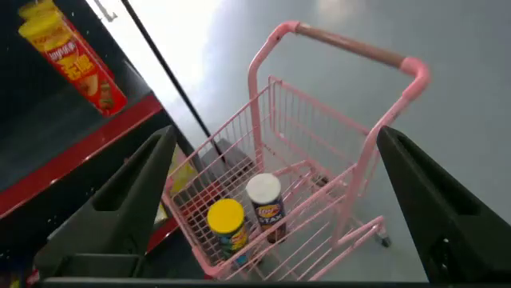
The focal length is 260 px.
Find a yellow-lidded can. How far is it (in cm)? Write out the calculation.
Position in the image: (226, 213)
Opposite edges: (214, 233), (244, 219)
Size in pixels = √((244 − 214)² + (233 − 219)²) = 33 px
True size ≈ 6.0 cm
Distance from the camera = focal length × true size ÷ size in pixels = 260 × 6.0 ÷ 33 = 47.3 cm
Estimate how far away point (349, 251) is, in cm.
104.2
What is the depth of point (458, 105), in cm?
136.9
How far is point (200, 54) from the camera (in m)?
2.097
